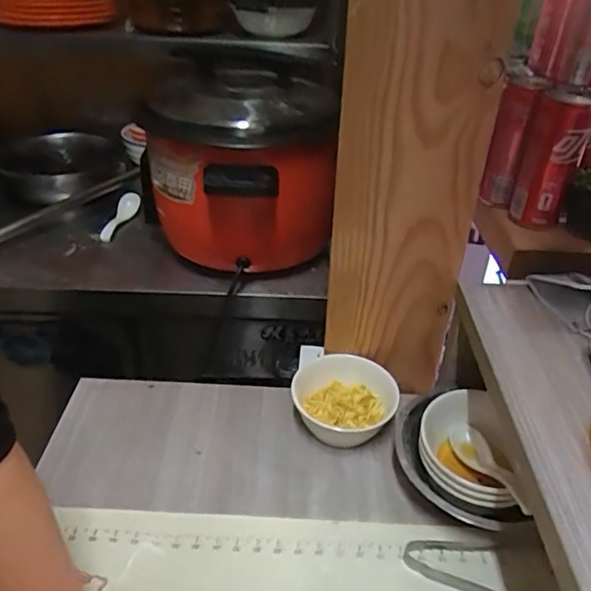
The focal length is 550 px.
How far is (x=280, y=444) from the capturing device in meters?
0.639

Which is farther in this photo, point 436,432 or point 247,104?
point 247,104

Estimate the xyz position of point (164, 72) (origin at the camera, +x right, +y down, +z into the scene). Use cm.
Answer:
(-23.5, -40.1, 98.9)

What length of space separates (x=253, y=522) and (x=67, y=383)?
0.493 m

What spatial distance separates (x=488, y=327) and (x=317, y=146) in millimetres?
292

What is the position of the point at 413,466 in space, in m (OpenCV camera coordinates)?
(0.122, 0.176, 0.565)

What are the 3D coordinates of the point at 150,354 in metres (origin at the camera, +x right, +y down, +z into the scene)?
(-0.238, 0.096, 0.896)

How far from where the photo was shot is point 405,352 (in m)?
0.702

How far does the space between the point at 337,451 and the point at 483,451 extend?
0.160m

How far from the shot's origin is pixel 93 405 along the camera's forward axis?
2.231 feet

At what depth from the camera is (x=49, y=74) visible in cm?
124.7

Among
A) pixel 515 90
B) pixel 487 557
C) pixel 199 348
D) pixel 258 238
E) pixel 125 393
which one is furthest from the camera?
pixel 199 348

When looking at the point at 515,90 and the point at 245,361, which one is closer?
the point at 515,90

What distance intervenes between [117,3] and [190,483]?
0.913 meters

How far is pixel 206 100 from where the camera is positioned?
73.8 cm

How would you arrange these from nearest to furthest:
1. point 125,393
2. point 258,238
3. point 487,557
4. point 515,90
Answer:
point 487,557, point 515,90, point 125,393, point 258,238

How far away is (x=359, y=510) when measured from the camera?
1.869ft

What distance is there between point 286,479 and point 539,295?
34.2 centimetres

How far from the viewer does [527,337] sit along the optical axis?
1.831 ft

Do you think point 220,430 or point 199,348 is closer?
point 220,430

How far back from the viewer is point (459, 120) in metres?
0.511

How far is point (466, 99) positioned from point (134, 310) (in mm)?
585

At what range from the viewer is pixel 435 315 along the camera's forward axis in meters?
0.657
